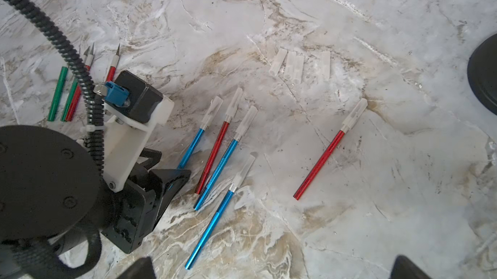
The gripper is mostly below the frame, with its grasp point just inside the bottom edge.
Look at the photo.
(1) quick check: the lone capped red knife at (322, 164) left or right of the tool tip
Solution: right
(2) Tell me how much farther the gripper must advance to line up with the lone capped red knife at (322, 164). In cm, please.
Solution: 18.1
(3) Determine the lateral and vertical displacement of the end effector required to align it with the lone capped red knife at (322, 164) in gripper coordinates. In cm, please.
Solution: right 5.7; down 7.3
